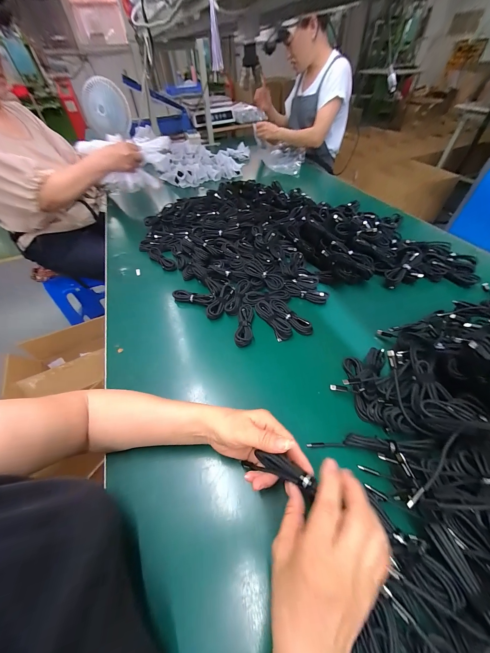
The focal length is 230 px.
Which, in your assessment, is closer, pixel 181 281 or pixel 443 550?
pixel 443 550

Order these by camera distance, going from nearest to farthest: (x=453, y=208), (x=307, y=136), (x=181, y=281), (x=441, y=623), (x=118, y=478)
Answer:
(x=441, y=623) → (x=118, y=478) → (x=181, y=281) → (x=307, y=136) → (x=453, y=208)

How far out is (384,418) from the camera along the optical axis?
0.339 m

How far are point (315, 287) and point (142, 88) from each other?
158.7 cm

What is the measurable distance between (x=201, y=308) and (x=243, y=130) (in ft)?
5.864

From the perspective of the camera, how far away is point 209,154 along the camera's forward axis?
3.944 feet

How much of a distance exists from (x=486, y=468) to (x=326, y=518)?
8.23 inches

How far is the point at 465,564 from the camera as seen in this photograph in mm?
222

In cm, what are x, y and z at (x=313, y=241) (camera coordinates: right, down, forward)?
(19.7, -24.3, 65.2)

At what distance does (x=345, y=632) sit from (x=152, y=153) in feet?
3.381

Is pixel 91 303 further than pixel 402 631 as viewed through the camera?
Yes

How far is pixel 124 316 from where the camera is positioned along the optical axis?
57.4 cm

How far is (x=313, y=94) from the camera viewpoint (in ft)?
3.636

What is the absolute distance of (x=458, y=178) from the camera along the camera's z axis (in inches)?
72.04

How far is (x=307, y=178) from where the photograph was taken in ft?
3.863

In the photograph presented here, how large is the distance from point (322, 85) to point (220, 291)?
1206mm

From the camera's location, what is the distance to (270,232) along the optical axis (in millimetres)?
640

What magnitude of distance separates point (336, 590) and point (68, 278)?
48.79 inches

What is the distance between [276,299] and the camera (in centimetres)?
53.5

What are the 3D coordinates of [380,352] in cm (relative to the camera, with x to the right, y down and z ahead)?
(24.5, 4.8, 41.2)

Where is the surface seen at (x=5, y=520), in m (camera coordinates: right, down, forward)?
(-0.181, 0.147, 0.172)

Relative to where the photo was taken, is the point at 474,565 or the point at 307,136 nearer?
the point at 474,565

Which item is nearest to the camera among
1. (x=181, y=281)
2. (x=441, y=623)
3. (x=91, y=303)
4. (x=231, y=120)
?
(x=441, y=623)
